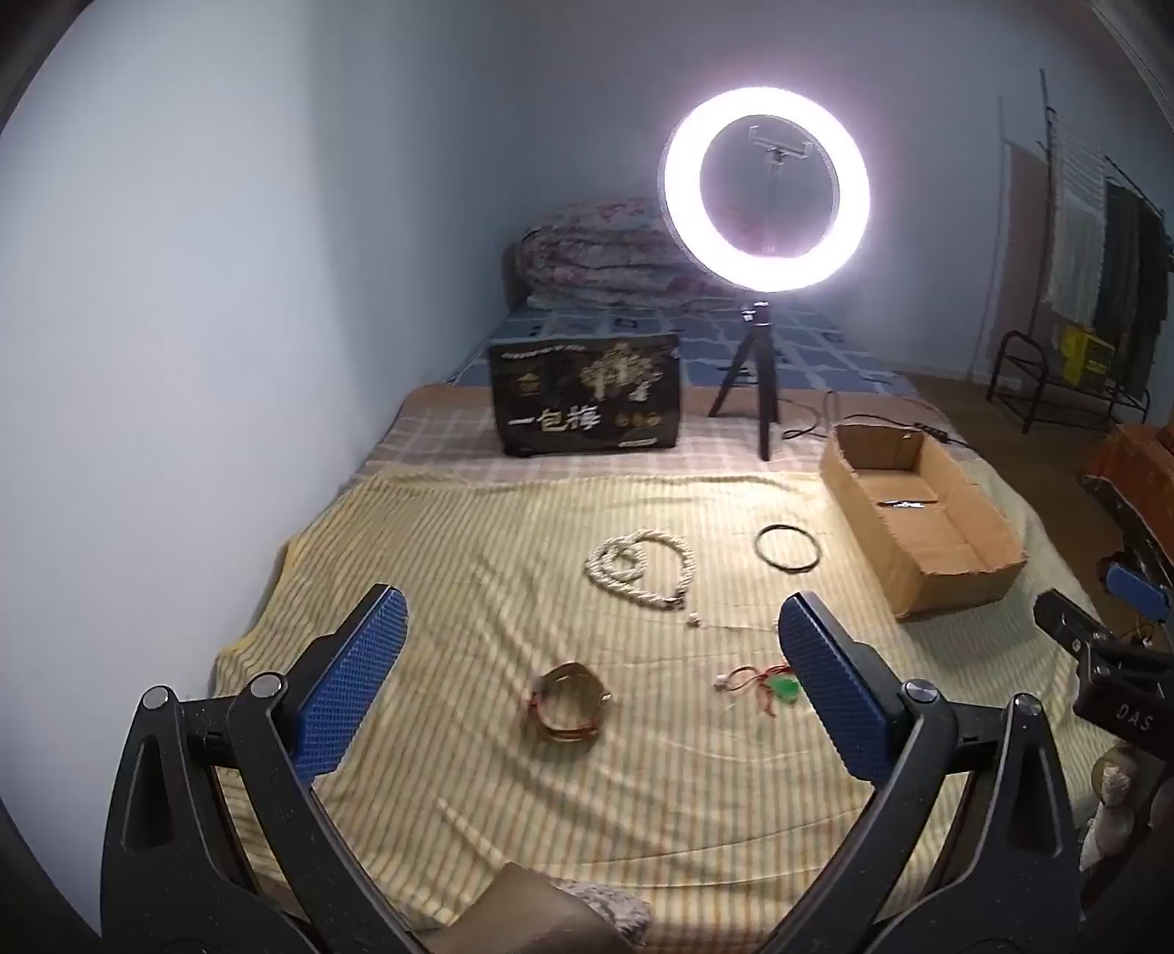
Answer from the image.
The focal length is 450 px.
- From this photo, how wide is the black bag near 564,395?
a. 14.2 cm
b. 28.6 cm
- a
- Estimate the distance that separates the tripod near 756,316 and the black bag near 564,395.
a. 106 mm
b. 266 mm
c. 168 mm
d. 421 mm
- b
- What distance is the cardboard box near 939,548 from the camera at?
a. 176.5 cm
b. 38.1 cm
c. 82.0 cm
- b
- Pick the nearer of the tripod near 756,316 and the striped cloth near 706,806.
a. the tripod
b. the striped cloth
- b
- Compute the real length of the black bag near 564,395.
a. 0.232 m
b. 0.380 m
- a
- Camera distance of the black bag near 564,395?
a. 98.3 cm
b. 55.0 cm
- b
